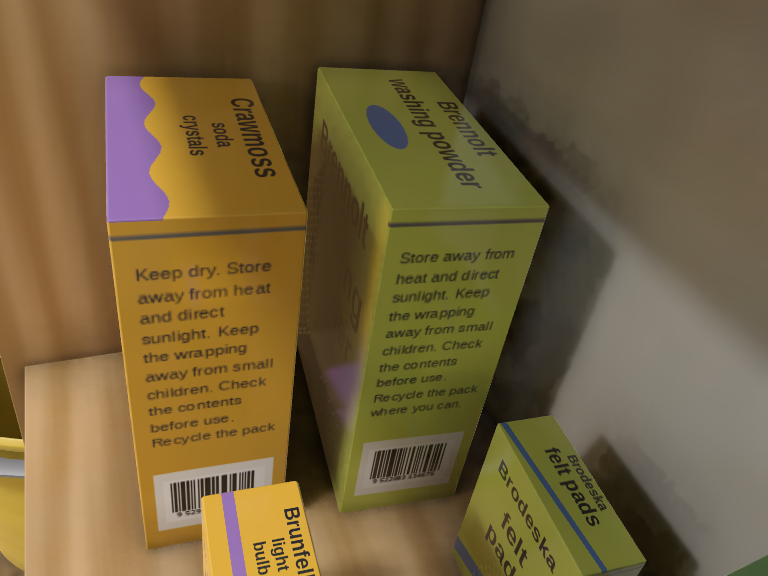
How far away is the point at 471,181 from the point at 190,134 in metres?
0.12

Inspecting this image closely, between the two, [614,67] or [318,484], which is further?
[318,484]

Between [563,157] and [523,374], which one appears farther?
[523,374]

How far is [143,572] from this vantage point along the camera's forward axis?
1.115 ft

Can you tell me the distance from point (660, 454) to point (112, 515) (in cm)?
28.1

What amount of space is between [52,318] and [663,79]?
0.37 meters

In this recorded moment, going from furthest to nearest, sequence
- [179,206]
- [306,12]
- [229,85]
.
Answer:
[306,12], [229,85], [179,206]

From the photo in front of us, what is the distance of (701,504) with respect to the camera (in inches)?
11.76

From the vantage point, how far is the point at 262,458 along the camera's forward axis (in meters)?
0.33

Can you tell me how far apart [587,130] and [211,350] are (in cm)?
20.8

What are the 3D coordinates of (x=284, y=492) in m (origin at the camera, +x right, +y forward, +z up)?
(-0.037, 0.254, -0.076)

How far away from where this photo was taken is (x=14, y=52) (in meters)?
0.33

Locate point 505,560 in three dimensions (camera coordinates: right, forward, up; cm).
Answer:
(5.6, 31.3, -12.6)

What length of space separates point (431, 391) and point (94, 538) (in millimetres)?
190

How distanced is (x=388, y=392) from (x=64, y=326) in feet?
0.75

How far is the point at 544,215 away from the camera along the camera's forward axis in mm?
286

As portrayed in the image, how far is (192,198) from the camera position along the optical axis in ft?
0.81

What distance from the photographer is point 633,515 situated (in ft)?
1.12

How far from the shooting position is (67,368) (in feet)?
1.44

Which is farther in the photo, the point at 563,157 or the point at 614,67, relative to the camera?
the point at 563,157

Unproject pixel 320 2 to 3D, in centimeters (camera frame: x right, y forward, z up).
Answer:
(-3.4, 36.7, 15.4)

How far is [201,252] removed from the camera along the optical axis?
0.25 m

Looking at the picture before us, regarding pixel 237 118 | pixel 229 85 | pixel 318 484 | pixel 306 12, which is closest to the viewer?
pixel 237 118
